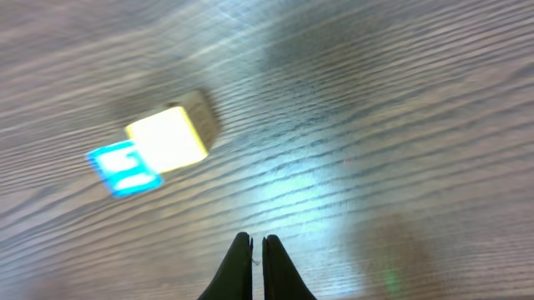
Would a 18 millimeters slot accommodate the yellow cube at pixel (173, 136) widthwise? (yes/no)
no

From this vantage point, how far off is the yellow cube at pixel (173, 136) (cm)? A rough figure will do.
13 centimeters

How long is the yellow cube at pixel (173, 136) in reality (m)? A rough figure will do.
0.04 meters

